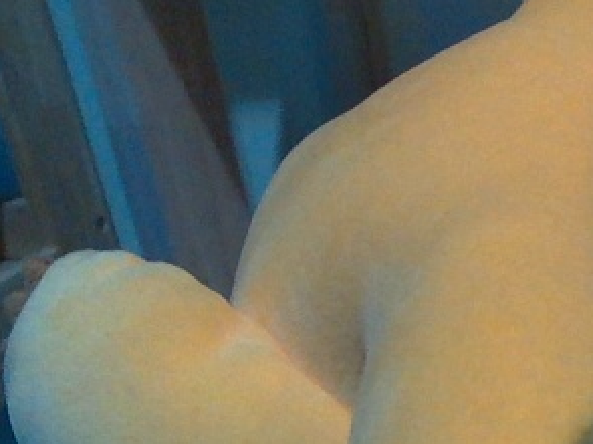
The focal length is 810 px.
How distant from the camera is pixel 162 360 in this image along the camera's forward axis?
0.126 metres

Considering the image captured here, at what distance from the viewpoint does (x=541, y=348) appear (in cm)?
6.9

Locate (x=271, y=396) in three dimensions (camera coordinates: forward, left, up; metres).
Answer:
(0.120, 0.004, -0.026)

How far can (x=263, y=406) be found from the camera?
0.391 feet

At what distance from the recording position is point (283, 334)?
0.412ft

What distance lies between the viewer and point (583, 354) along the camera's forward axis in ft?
0.225

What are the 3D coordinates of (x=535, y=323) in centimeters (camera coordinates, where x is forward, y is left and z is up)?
(7.2, -2.2, -0.9)

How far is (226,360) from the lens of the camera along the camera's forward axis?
0.409 feet

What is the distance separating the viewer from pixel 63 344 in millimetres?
131

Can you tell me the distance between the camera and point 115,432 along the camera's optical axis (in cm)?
12.2

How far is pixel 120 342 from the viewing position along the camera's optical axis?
12.9cm

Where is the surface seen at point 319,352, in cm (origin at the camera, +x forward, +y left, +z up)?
(11.9, -0.4, -1.9)
